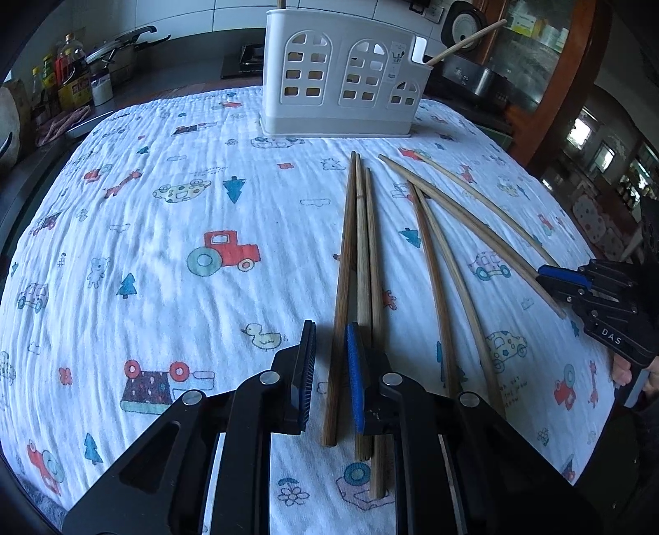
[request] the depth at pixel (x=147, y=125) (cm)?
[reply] The camera is 24.6 cm from pixel (x=147, y=125).
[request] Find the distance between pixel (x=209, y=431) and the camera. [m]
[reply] Maybe 0.061 m.
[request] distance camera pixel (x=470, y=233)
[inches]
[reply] Somewhere near 7.8 in.
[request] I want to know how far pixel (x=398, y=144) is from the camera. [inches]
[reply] The depth is 10.9 in.
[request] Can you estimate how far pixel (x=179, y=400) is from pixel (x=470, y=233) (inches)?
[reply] The distance is about 9.0 in.
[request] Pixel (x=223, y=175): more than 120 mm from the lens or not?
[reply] Yes.
